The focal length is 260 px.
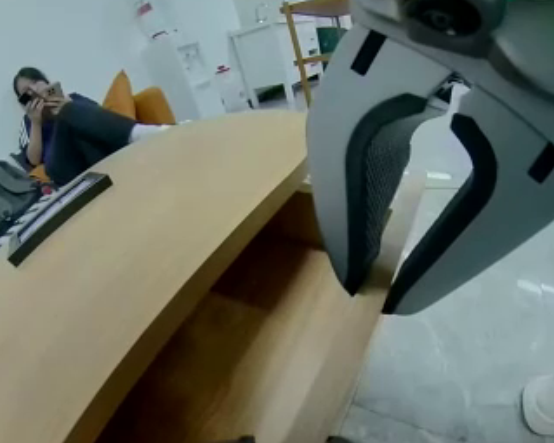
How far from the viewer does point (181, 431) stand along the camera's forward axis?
0.12m

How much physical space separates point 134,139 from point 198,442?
99.5cm

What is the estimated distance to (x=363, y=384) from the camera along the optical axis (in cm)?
43.3

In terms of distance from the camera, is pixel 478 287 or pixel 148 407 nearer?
pixel 148 407

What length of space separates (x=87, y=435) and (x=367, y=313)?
0.463ft

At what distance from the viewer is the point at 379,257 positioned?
13.3cm

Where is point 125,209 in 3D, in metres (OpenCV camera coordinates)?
(-0.135, -0.017, 0.226)

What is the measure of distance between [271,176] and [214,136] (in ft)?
0.56

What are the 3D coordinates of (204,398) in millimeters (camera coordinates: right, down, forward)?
(-50, 113, 141)

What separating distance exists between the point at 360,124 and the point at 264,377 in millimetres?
150

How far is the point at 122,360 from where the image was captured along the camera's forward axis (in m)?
0.09

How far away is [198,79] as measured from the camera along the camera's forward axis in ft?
6.10

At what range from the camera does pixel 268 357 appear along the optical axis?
6.40 inches

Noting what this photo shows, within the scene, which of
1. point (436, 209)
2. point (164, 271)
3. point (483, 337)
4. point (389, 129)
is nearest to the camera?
point (389, 129)

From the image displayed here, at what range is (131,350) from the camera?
0.317ft

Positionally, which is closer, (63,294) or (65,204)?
(63,294)

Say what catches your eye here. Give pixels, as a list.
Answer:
- drawer panel (313, 369)

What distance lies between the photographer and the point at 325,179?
11.4 cm
